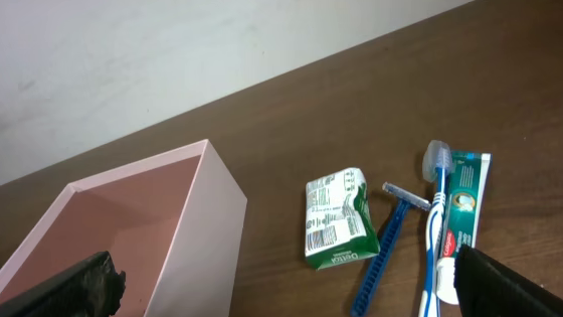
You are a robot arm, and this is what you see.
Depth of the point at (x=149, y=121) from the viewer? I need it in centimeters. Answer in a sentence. The estimated depth of the point at (x=149, y=121) from the camera is 67.3 cm.
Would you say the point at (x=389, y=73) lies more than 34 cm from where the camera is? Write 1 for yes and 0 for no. 1
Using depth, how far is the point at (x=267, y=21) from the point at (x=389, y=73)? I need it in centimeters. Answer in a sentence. The point at (x=389, y=73) lies at a distance from the point at (x=267, y=21) of about 23.2 cm.
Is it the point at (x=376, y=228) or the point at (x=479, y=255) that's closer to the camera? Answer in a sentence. Of the point at (x=376, y=228) and the point at (x=479, y=255), the shallower in depth is the point at (x=479, y=255).
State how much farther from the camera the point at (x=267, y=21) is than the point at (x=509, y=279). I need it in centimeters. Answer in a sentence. The camera's distance to the point at (x=267, y=21) is greater than its distance to the point at (x=509, y=279) by 48.6 cm.
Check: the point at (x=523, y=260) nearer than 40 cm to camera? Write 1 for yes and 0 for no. 1
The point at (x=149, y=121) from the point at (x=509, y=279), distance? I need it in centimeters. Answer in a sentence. The vector from the point at (x=149, y=121) to the point at (x=509, y=279) has a length of 69.1 cm.
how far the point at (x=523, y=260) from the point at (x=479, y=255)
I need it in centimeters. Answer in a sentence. Taking depth into account, the point at (x=523, y=260) and the point at (x=479, y=255) are 18.2 cm apart.
